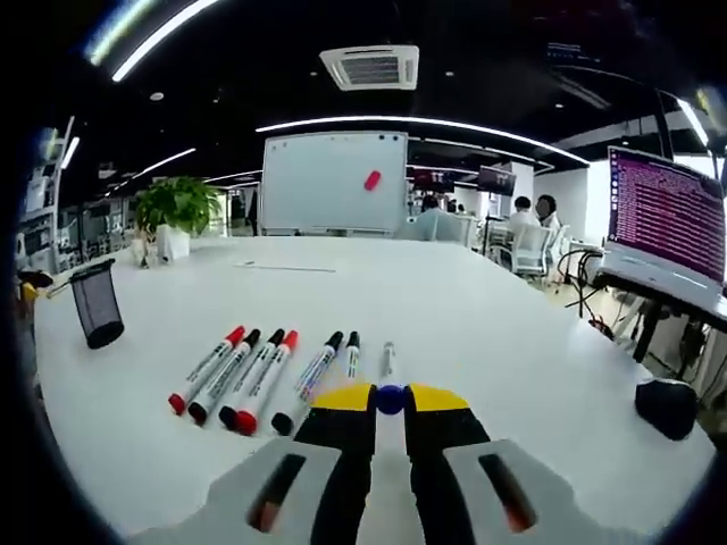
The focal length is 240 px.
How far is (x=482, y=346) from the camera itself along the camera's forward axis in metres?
0.25

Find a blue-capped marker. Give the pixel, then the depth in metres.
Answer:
(390,396), 0.105 metres

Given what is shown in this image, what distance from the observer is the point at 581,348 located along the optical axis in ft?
0.72

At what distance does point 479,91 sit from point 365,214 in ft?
9.06

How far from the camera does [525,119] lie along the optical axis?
2.79m

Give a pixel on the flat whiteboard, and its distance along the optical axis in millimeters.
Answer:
[334,181], 1295 millimeters

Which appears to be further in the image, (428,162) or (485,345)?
(428,162)

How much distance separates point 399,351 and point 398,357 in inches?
0.40

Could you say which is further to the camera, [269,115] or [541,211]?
[269,115]

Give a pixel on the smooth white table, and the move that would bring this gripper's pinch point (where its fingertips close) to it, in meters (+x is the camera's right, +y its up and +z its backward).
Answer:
(477,329), offset (0.112, -0.012, -0.156)

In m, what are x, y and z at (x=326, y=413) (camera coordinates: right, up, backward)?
(-0.020, -0.050, -0.076)

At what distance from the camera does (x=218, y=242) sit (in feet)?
3.10

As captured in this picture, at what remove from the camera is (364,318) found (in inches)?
12.22

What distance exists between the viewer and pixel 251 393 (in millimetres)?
146

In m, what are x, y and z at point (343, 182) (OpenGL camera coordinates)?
(-0.215, 0.549, -1.294)

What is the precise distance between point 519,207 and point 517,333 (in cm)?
282.7

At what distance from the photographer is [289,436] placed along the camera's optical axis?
0.12 meters

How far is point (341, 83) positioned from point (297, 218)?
6.818 feet

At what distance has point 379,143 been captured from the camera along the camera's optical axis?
121.5cm
